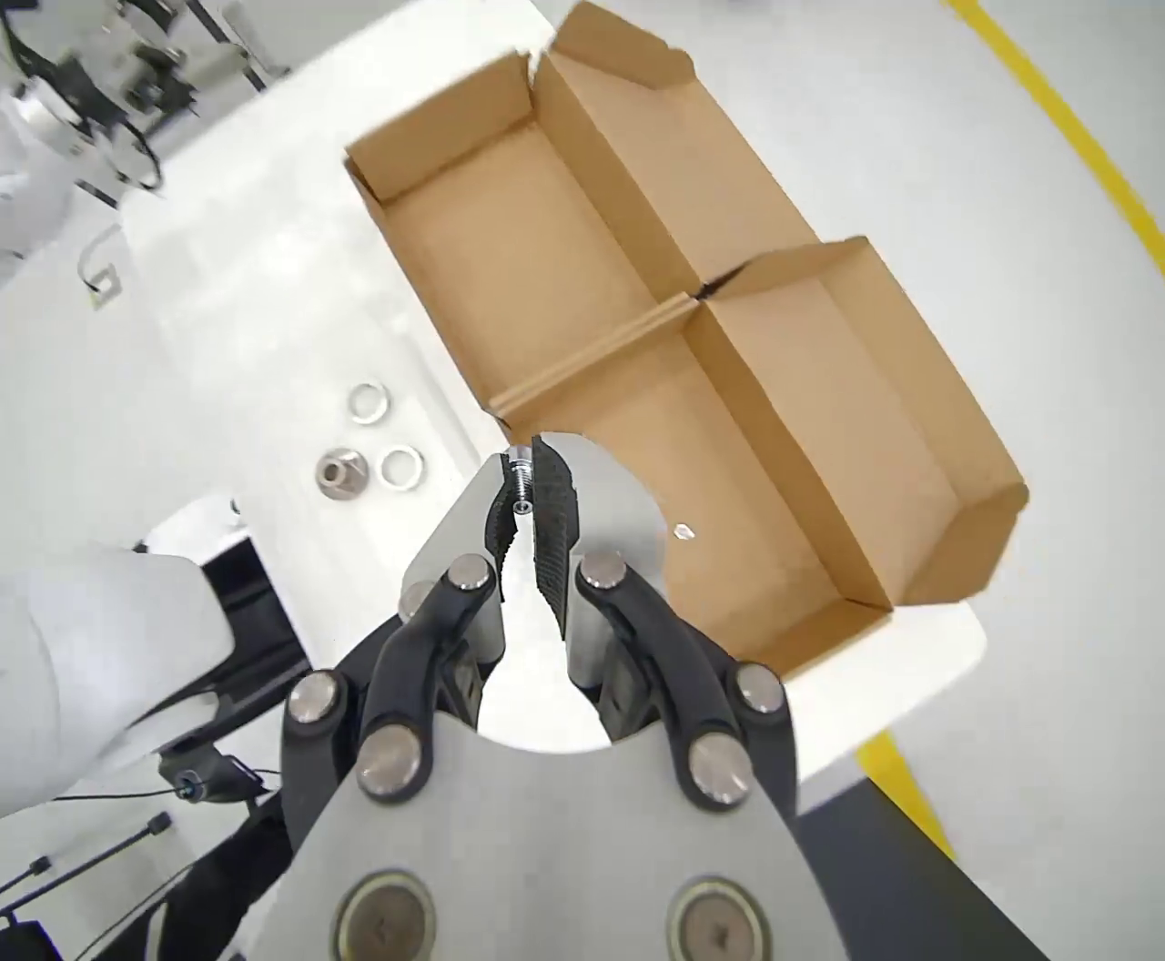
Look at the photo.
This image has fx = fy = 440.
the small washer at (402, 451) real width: 5 cm
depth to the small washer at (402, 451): 47 cm
